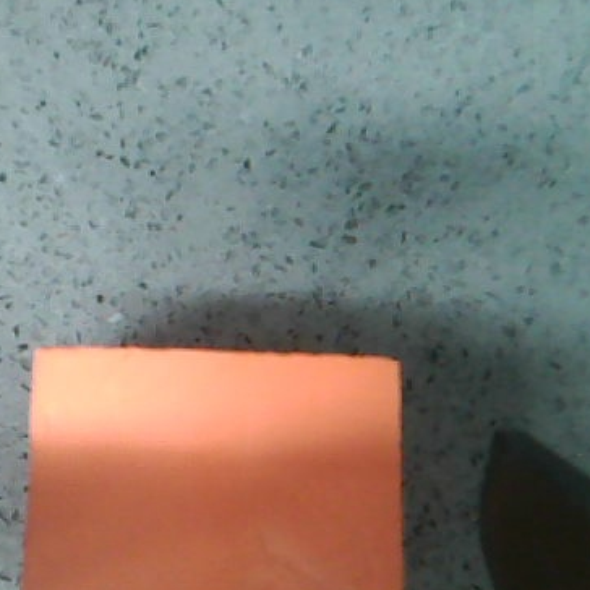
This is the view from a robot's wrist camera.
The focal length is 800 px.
State the distance between the gripper fingertips and the orange cube at [218, 560]. 1.3 centimeters.
